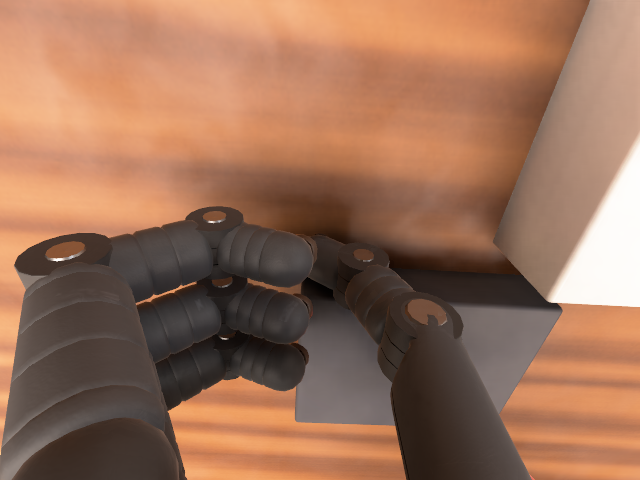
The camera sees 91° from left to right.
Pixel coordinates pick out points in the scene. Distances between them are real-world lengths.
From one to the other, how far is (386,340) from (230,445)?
7.90 inches

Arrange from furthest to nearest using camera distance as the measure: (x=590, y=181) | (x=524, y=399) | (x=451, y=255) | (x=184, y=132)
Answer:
(x=524, y=399) > (x=451, y=255) > (x=184, y=132) > (x=590, y=181)

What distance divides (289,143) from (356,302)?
0.210 feet

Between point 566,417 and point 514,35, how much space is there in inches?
9.49

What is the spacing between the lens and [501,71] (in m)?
0.107

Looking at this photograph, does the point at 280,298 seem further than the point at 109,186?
No

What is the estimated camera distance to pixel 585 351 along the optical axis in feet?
0.587

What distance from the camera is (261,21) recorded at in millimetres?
99

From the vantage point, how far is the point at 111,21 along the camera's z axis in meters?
0.099

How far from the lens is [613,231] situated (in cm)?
9.3

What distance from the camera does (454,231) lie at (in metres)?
0.139

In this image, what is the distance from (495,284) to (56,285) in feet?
0.502

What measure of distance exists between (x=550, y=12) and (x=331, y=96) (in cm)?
7.3

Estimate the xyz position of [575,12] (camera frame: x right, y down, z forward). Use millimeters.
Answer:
(80, -72, 99)

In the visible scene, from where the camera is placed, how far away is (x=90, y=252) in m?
0.069

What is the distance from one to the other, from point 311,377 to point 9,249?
0.151m

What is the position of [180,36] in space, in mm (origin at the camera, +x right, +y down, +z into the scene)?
(-45, -66, 101)

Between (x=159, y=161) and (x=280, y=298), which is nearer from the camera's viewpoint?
(x=280, y=298)

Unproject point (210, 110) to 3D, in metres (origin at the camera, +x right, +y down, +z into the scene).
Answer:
(-0.039, -0.047, 0.113)

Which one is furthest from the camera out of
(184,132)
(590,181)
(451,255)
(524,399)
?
(524,399)

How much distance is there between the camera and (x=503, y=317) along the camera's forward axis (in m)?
0.131

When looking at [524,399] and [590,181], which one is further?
[524,399]

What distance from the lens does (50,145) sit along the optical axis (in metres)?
0.119
